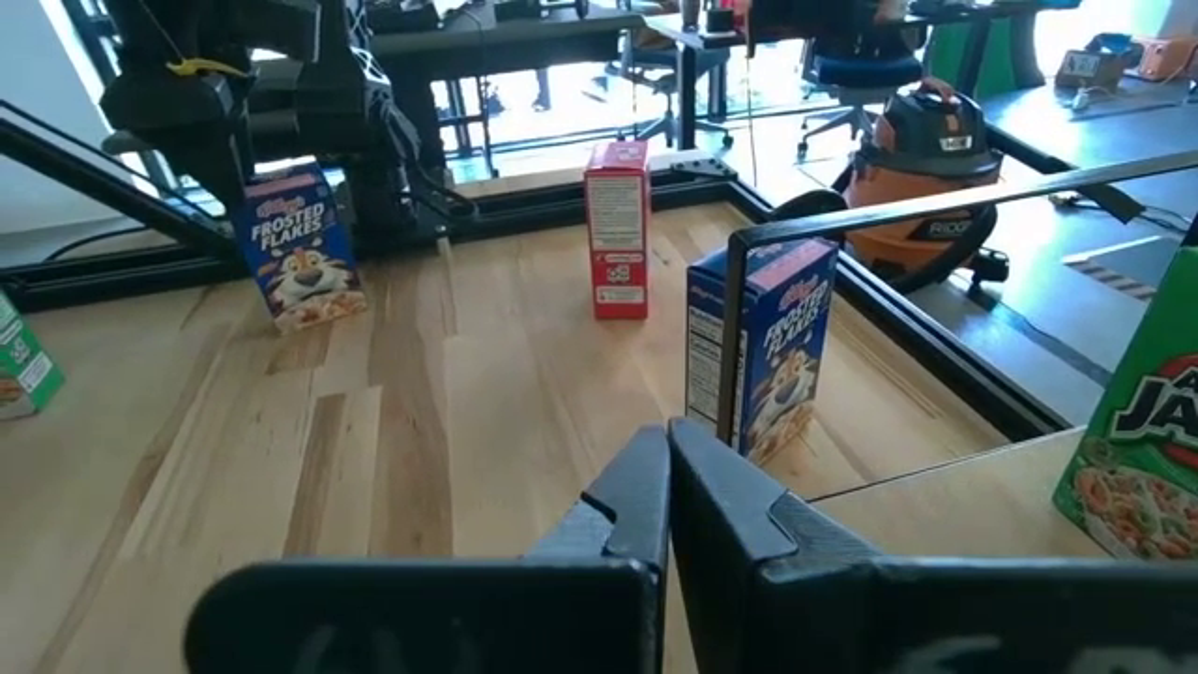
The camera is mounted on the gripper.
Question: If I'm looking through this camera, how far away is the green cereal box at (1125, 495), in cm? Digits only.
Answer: 22.3

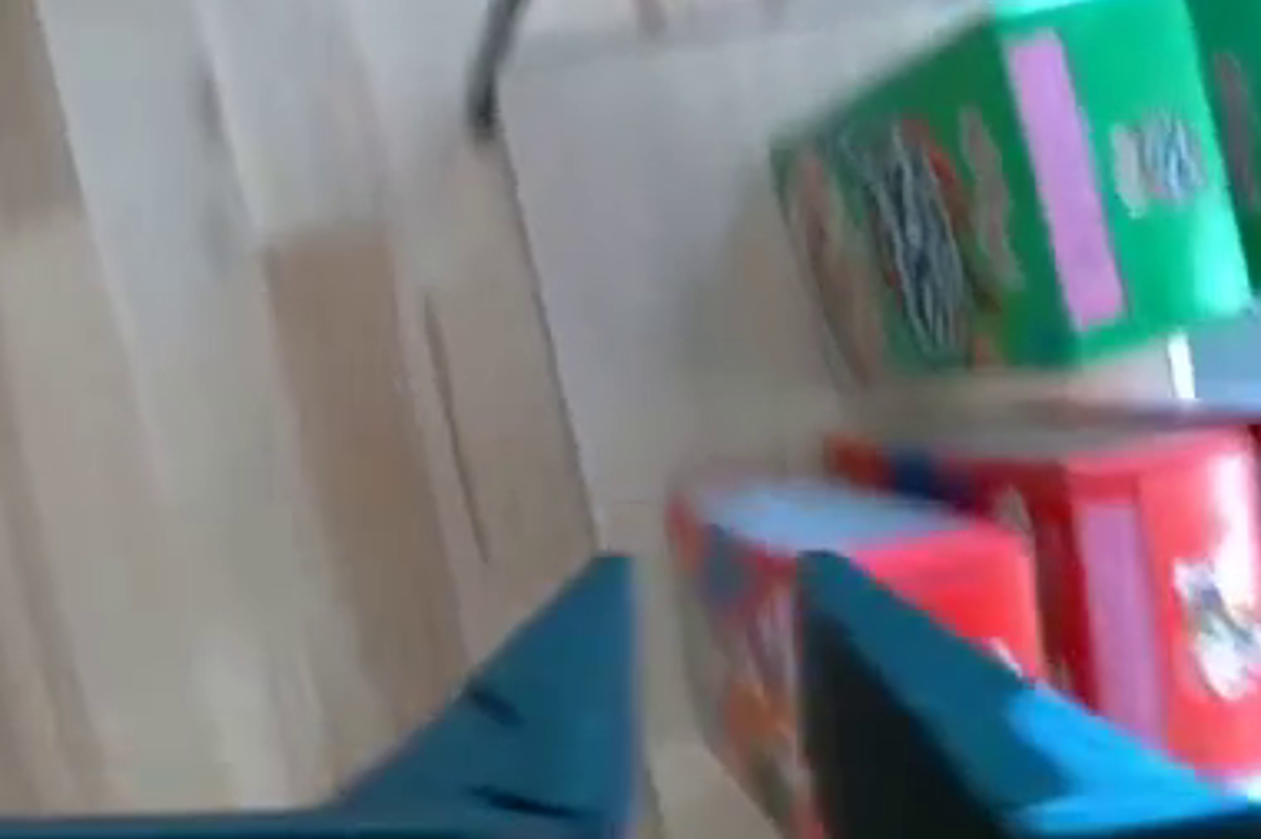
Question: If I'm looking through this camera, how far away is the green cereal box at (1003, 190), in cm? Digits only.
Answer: 21.0

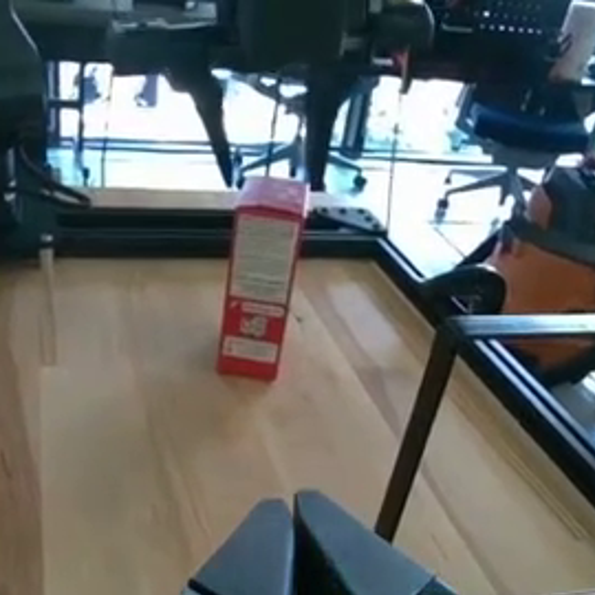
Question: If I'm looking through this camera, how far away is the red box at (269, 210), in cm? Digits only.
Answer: 43.7

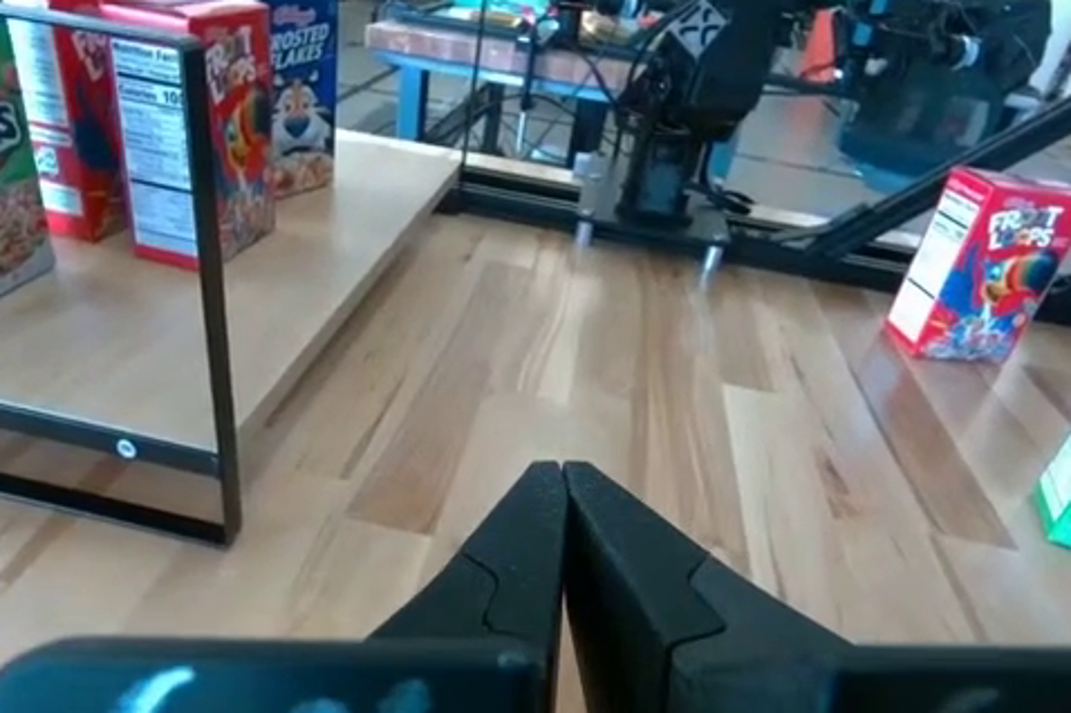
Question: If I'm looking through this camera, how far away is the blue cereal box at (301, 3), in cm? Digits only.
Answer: 41.3

